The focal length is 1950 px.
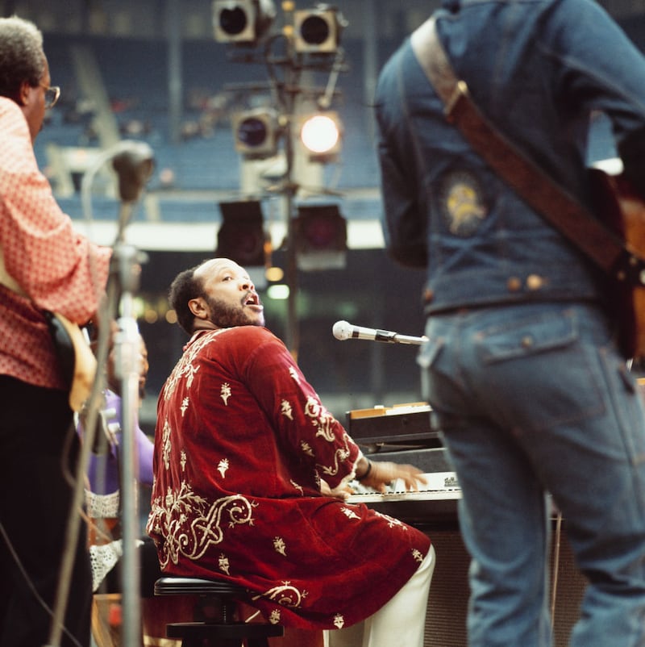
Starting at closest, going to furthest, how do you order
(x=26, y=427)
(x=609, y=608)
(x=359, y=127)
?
(x=609, y=608), (x=26, y=427), (x=359, y=127)

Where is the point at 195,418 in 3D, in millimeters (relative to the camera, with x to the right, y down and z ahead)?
(-392, 293, 6035)

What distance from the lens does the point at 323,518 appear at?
19.1 ft

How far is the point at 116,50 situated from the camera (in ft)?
101

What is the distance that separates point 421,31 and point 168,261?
77.6 ft

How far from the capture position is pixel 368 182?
28.9 metres

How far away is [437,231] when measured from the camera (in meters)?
3.56

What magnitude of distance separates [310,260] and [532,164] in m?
11.2

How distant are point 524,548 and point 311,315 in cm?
2440

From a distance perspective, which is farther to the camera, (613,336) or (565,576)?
(565,576)

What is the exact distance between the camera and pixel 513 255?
3355 mm

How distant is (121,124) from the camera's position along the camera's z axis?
2905 centimetres

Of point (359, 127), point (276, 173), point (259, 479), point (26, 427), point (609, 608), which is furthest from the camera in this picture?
point (359, 127)

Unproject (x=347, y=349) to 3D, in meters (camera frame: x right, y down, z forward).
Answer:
(0.36, 0.37, 27.50)

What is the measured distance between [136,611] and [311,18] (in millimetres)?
11060

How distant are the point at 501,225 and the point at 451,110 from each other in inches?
9.7

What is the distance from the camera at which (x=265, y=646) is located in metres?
5.97

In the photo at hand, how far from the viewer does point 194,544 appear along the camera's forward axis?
5891 mm

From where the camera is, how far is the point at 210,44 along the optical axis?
3152 centimetres

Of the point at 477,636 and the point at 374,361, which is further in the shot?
the point at 374,361

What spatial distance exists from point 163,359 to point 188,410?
835 inches

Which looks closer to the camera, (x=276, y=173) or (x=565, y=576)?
(x=565, y=576)

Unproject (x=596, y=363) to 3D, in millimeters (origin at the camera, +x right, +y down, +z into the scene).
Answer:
(455, 66, 3250)
